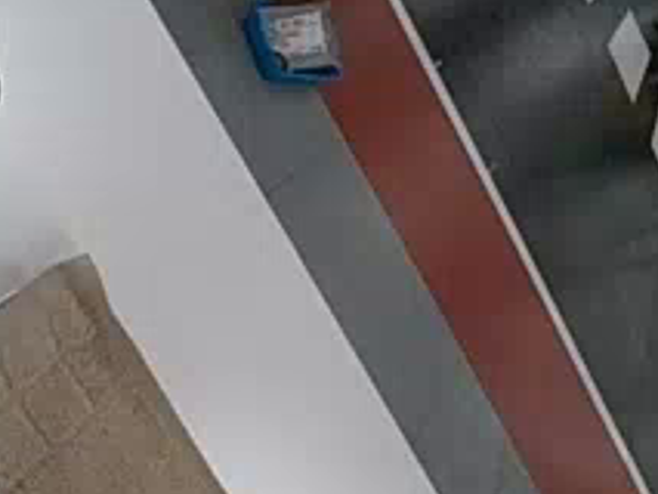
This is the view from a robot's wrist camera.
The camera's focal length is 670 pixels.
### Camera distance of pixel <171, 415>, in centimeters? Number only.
34.8

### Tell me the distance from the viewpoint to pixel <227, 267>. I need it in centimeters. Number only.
42.2

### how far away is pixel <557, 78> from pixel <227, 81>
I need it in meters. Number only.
3.205

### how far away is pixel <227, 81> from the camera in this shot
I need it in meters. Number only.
1.820

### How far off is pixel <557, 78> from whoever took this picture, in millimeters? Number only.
4456

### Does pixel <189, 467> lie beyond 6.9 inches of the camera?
yes

